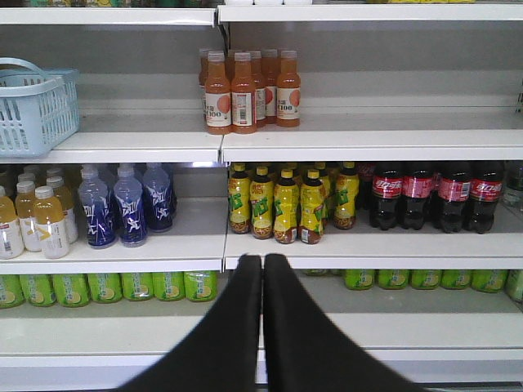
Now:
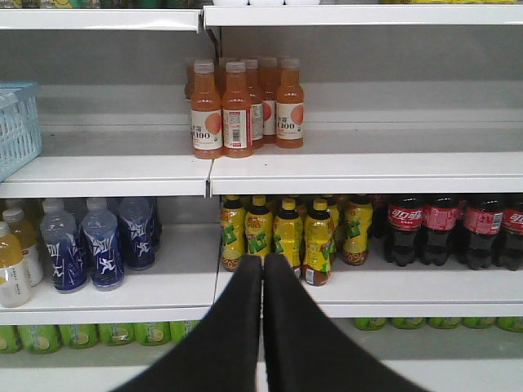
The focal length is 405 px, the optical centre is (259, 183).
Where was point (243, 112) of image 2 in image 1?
[248, 94]
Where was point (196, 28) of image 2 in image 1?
[212, 23]
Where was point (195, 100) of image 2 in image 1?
[209, 84]
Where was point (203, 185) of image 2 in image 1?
[215, 154]
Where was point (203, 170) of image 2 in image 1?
[216, 142]
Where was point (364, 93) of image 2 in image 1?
[354, 81]
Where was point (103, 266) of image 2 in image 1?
[130, 226]
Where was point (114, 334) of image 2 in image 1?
[136, 290]
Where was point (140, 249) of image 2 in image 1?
[161, 214]
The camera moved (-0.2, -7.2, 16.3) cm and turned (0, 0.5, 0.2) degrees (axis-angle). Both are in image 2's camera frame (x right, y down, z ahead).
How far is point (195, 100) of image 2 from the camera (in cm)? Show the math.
Same point in image 1: (209, 84)
Lens distortion: small
Corrected for the turn = (209, 84) rotated by (0, -0.5, -0.2) degrees = (205, 84)
Shift in y = 84 − 100 = -16 px
Pixels from centre = 84 − 183 = -99 px
Depth = (focal length × move down − pixels from centre × move ahead) ÷ shift = (405 × (-7.2) − (-99) × 16.3) ÷ (-16) = (-2916 − (-1613.7)) ÷ (-16) = -1302.3 ÷ (-16) = 81.4 cm
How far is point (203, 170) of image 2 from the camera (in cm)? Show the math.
Same point in image 1: (216, 142)
Lens distortion: small
Corrected for the turn = (216, 142) rotated by (0, -0.5, -0.2) degrees = (212, 142)
Shift in y = 142 − 170 = -28 px
Pixels from centre = 142 − 183 = -41 px
Depth = (focal length × move down − pixels from centre × move ahead) ÷ shift = (405 × (-7.2) − (-41) × 16.3) ÷ (-28) = (-2916 − (-668.3)) ÷ (-28) = -2247.7 ÷ (-28) = 80.3 cm
